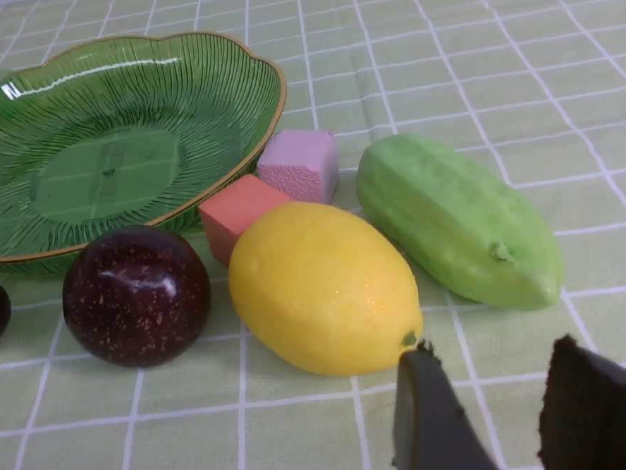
A string stretched from the green plate at 85,148 to the pink foam cube at 299,159 would measure 19.1 centimetres.
The width of the light green gourd is 5.3 centimetres.
